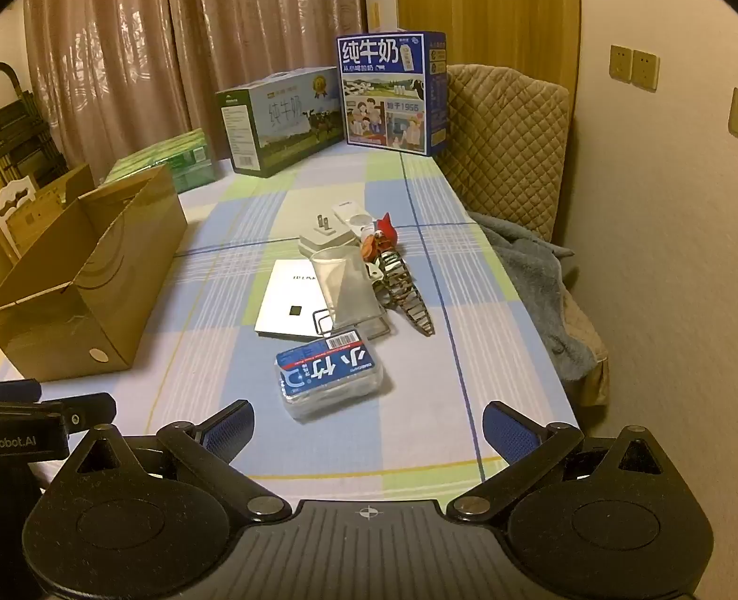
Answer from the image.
- I want to know how far the spot at pixel <276, 45> is from the camera. Tell me briefly.
- Approximately 48.9 inches.
- what depth is the spot at pixel <94, 170> at
Tell me briefly.
- Estimated at 57.1 inches.
- depth from camera for the spot at pixel <267, 337>
Tell me briefly.
- Close to 14.0 inches.
- please estimate depth for the spot at pixel <210, 373>
Tell me briefly.
- Close to 12.7 inches.
- is the spot at pixel <296, 61> behind the spot at pixel <429, 192> depth-wise
Write 1 for yes and 0 for no.
- 1
- What distance is the spot at pixel <421, 104> from the camera at? Answer in a sentence.
- The camera is 25.1 inches from the spot at pixel <421, 104>.
